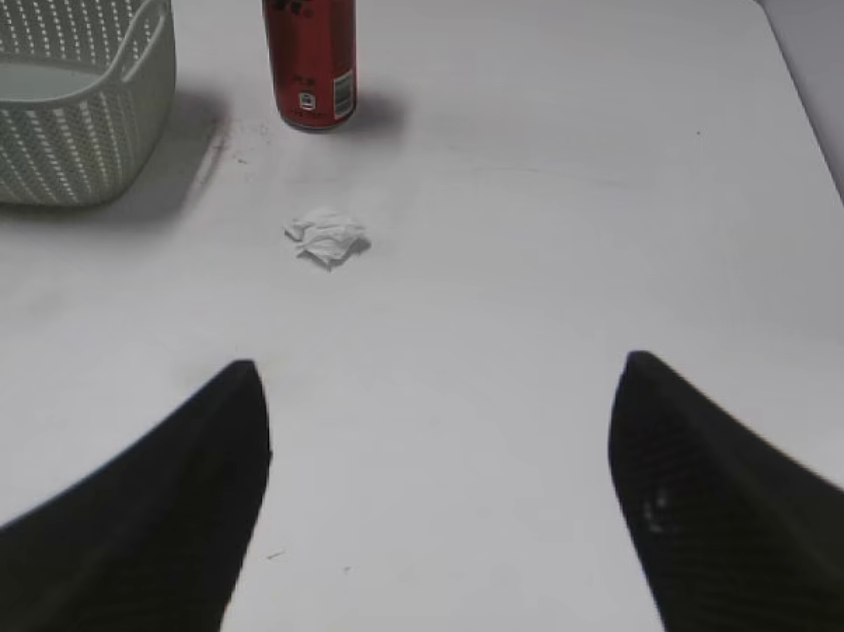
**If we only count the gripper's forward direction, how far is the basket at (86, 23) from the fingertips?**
38.2 centimeters

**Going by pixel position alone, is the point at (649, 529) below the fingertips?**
yes

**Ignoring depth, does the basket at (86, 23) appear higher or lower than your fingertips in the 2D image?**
higher

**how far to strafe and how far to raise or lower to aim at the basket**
left by 22.5 centimeters, then up by 3.3 centimeters

